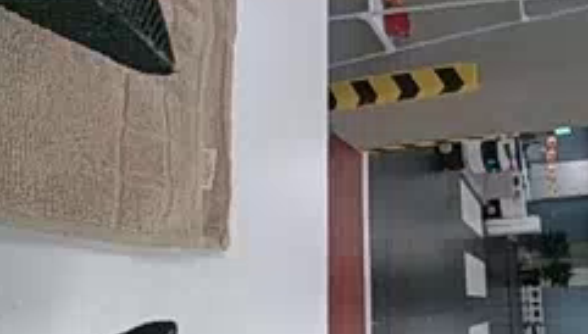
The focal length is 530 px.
- range to pixel (337,32) (feet): 8
- range to pixel (362,276) (feet): 10
- range to pixel (464,193) (feet): 23
